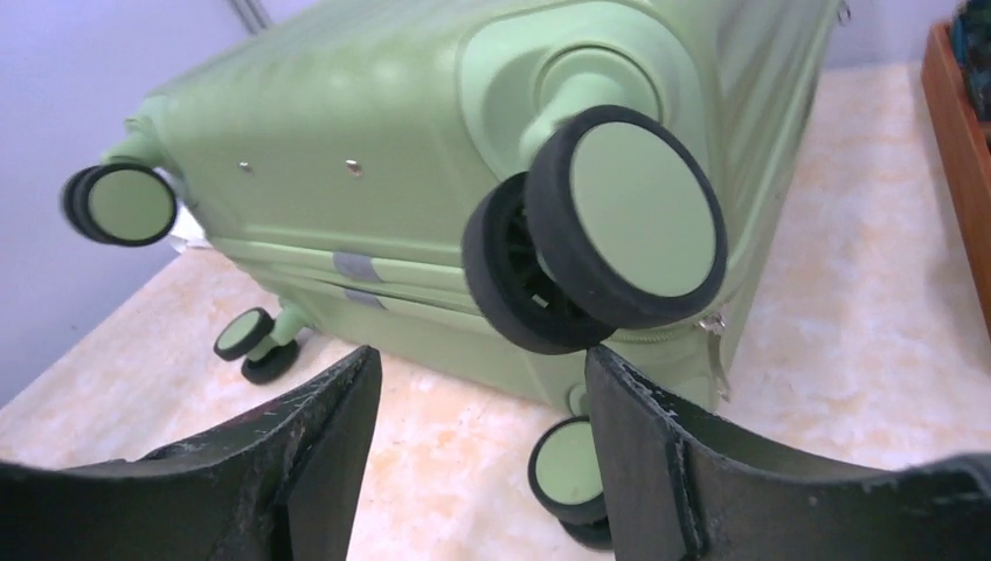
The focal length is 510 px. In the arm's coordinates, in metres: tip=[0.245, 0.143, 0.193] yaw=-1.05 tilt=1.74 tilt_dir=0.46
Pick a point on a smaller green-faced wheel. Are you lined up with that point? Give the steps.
Smaller green-faced wheel: at (245, 332)
Where the gripper would land, going straight down: below the picture
Gap right in the picture ≈ -0.265 m
Gap up in the picture ≈ 0.212 m
Picture right, in the arm's axes = (cos(yaw), sin(yaw)) = (cos(-1.05), sin(-1.05)) = (0.498, -0.867)
Picture up, in the arm's axes = (-sin(yaw), cos(yaw)) = (0.867, 0.498)
Move = gap right · picture right + gap up · picture up = -0.265 · (0.498, -0.867) + 0.212 · (0.867, 0.498) = (0.052, 0.335) m
Goal = tip + move = (0.245, 0.143) + (0.052, 0.335) = (0.297, 0.478) m
Distance to move = √(0.052² + 0.335²) = 0.339 m
Lined up (within 0.02 m)? 0.339 ≥ 0.02, so no
